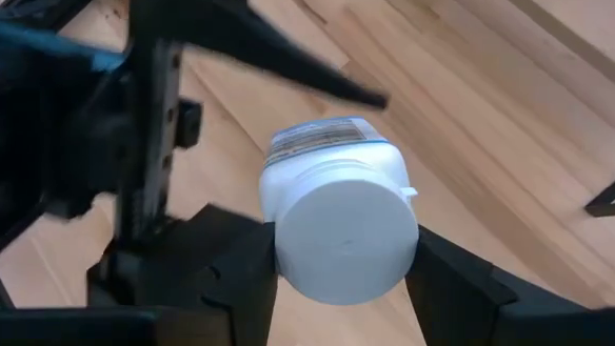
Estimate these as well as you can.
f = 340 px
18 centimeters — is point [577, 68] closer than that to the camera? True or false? false
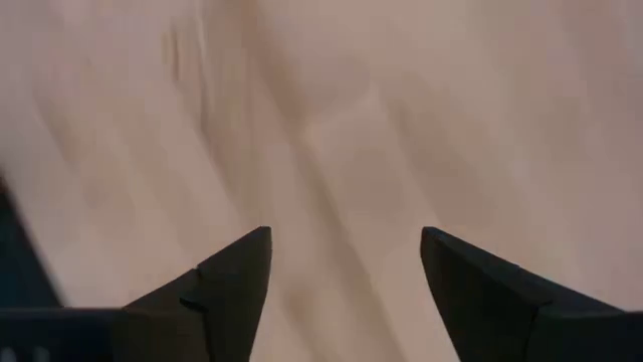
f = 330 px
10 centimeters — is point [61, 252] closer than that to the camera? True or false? false
